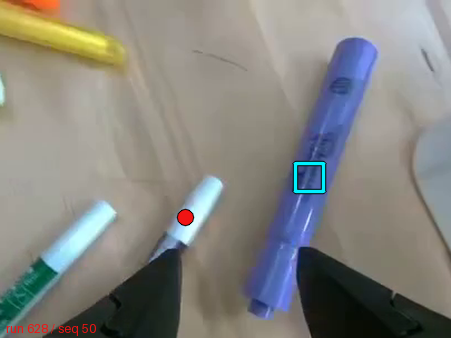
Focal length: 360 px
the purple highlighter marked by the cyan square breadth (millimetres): 17
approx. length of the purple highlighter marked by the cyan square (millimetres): 124
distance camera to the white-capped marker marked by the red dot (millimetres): 142
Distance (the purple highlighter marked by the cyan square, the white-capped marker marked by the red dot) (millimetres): 51
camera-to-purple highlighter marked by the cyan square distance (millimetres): 143
